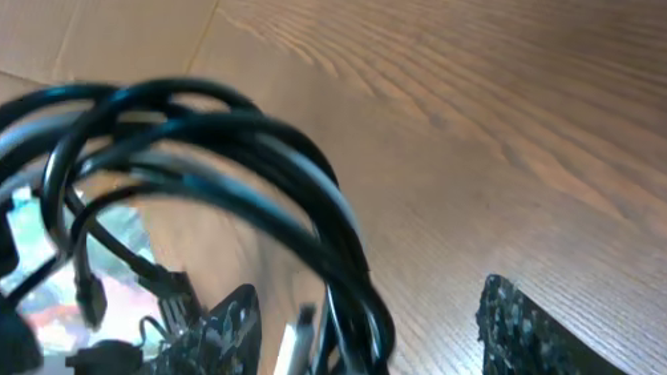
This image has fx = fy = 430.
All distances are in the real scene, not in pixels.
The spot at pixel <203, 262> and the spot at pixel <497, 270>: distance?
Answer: 47.7 centimeters
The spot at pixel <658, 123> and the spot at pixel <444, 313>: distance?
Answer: 19.5 centimeters
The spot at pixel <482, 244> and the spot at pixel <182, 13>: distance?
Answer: 78.7 centimeters
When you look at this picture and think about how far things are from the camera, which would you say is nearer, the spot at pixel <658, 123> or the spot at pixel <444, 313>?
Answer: The spot at pixel <658, 123>
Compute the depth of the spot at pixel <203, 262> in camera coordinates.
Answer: 66.4 centimeters
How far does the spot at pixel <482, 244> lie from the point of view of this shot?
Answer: 32.0 centimeters
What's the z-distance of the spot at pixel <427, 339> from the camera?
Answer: 34.0 centimeters
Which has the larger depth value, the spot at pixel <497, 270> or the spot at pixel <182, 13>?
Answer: The spot at pixel <182, 13>
